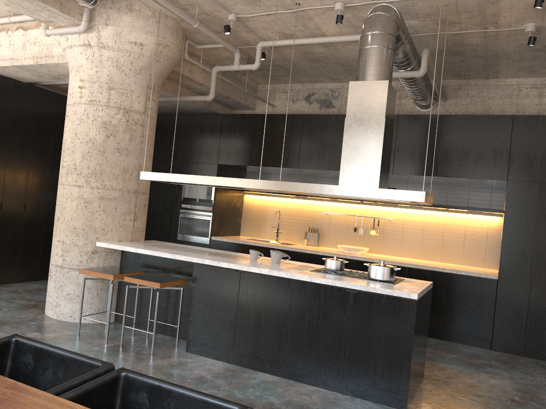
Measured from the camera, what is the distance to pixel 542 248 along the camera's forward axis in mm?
5834

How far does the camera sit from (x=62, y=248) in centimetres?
547

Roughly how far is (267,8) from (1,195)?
464cm

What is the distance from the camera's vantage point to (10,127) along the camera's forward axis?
6890mm

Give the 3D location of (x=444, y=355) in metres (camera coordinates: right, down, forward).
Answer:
(2.01, 1.78, 5.56)

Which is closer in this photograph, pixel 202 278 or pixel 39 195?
pixel 202 278

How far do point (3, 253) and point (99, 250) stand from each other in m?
2.49

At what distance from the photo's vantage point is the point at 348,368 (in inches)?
158

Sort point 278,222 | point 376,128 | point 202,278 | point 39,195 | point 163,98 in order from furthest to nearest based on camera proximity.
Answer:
point 278,222, point 39,195, point 163,98, point 202,278, point 376,128

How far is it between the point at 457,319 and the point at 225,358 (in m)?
3.33

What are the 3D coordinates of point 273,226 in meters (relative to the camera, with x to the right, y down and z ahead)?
(0.01, 0.40, 8.54)

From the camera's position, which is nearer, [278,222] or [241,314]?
[241,314]

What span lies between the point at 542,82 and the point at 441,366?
4426 millimetres

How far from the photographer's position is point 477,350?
5.95 m

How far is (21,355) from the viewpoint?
7.79 ft

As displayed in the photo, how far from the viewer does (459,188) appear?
284 inches

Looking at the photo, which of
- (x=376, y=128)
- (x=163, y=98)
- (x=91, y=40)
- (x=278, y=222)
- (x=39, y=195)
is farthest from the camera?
(x=278, y=222)

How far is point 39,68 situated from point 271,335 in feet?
15.0

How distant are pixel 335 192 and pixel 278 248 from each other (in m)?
3.17

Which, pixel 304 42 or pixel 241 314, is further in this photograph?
pixel 304 42

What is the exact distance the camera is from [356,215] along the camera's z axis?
7.86m

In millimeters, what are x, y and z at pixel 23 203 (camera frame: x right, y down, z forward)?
(-3788, -12, 7170)

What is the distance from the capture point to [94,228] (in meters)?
5.42
